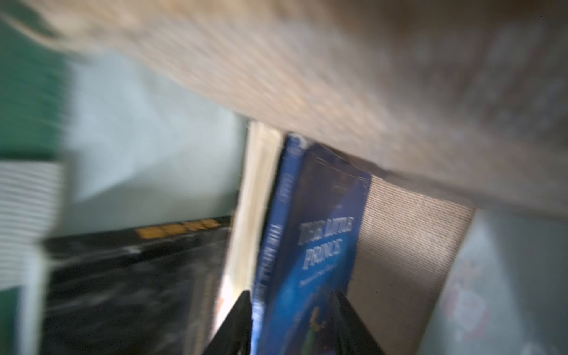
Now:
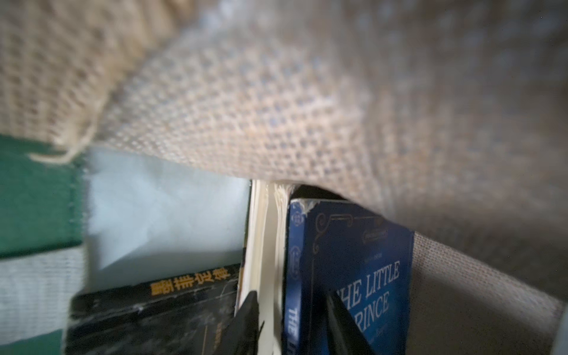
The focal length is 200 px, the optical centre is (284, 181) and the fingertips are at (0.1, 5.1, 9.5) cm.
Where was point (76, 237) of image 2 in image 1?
[50, 149]
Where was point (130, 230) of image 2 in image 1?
[116, 156]
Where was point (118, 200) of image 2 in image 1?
[106, 111]
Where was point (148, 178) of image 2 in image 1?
[142, 90]
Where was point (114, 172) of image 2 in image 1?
[106, 71]
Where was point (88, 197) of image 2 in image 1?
[71, 95]
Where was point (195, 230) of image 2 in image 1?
[184, 173]
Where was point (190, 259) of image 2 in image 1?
[178, 205]
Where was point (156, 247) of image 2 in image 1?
[141, 185]
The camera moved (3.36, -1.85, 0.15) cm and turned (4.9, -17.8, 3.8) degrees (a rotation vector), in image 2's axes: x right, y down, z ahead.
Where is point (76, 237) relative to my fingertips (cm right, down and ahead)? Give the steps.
Match in image 1: (50, 149)
Lens distortion: small
Without the rotation = (50, 149) rotated by (-4.9, 17.8, -3.8) degrees = (161, 182)
Shift in x = 161 − 76 = 85 px
Pixels from centre = 161 − 284 = -123 px
Depth = (focal length × move right − pixels from centre × move ahead) ÷ shift = (200 × 3.36 − (-123) × 0.15) ÷ 85 = (672 − (-18.45)) ÷ 85 = 690.45 ÷ 85 = 8.1 cm
Right of the camera ≈ -8.5 cm
Down from the camera ≈ 2.1 cm
Offset = (right, down, depth) − fingertips = (-8.5, 2.1, 8.1) − (0.1, 5.1, 9.5) = (-8.6, -3.0, -1.4) cm
Between the fingers? no
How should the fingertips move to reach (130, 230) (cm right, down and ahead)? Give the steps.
Match in image 1: (116, 156)
Lens distortion: small
Without the rotation = (116, 156) rotated by (-4.9, 17.8, -3.8) degrees = (202, 184)
Shift in x = 202 − 130 = 72 px
Pixels from centre = 202 − 284 = -82 px
Depth = (focal length × move right − pixels from centre × move ahead) ÷ shift = (200 × 3.36 − (-82) × 0.15) ÷ 72 = (672 − (-12.3)) ÷ 72 = 684.3 ÷ 72 = 9.5 cm
Right of the camera ≈ -7.4 cm
Down from the camera ≈ 2.2 cm
Offset = (right, down, depth) − fingertips = (-7.4, 2.2, 9.5) − (0.1, 5.1, 9.5) = (-7.5, -2.9, 0.0) cm
Between the fingers? no
